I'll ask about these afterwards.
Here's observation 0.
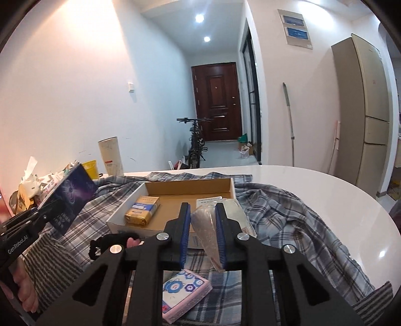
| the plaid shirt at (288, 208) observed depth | 10.3 inches. |
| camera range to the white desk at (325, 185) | 13.3 inches. |
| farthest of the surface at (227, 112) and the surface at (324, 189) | The surface at (227, 112). |
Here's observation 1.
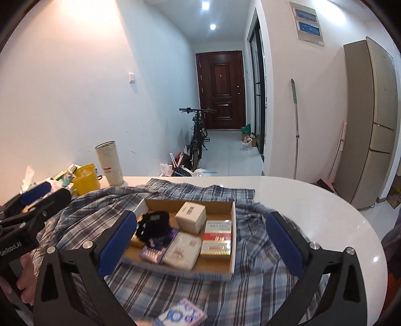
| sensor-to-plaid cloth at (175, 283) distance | 8.4 inches. |
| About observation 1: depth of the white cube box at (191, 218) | 12.1 inches. |
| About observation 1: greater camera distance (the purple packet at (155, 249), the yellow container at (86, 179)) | The yellow container. |
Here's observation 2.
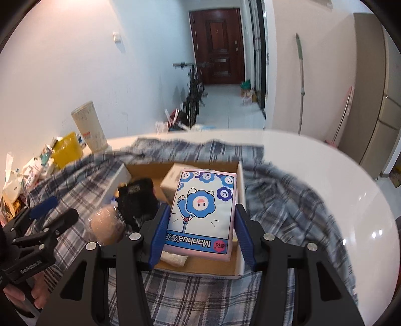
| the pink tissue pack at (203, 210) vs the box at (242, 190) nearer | The pink tissue pack. |
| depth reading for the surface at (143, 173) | 12.2 inches. |
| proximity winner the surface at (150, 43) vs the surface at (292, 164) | The surface at (292, 164). |
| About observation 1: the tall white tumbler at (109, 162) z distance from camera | 19.1 inches. |
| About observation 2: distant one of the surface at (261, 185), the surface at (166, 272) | The surface at (261, 185). |
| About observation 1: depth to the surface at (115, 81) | 37.1 inches. |
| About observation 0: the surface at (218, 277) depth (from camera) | 6.5 inches. |
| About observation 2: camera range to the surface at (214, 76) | 134.8 inches. |
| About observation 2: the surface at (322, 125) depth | 45.9 inches. |
